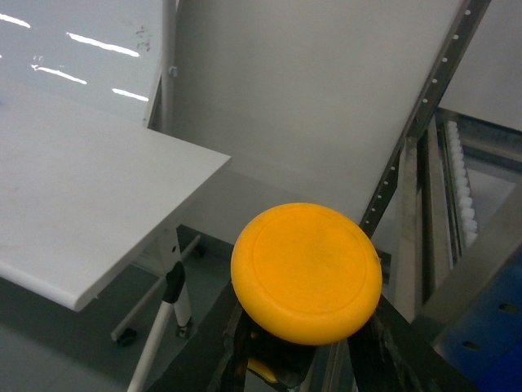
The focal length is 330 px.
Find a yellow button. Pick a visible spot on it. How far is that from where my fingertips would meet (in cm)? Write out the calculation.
Where the fingertips would meet: at (294, 277), depth ≈ 10.1 cm
Yellow button: at (307, 278), depth ≈ 7.4 cm
Forward = object depth − fingertip depth = 7.4 − 10.1 = -2.7 cm
Right of the fingertips ≈ 0.0 cm
Down from the fingertips ≈ -0.6 cm
Total distance = √(forward² + right² + down²) = √((-2.7)² + 0.0² + (-0.6)²) = 2.8 cm
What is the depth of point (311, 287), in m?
0.073
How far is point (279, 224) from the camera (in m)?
0.084
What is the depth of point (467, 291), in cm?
25.7
